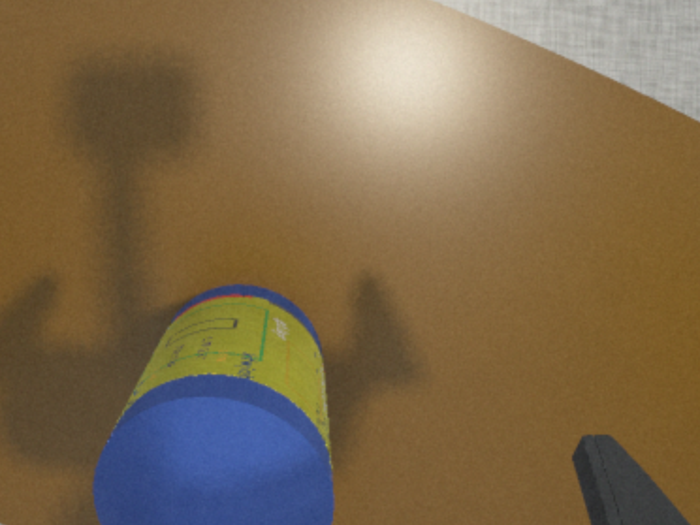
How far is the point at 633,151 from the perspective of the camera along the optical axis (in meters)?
0.290

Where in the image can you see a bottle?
[219,469]

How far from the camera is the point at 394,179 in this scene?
286 mm

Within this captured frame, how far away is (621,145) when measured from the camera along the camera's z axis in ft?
0.949

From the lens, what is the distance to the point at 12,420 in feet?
0.984

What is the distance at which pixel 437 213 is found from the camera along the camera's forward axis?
291 mm

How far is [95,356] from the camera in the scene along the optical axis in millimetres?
295
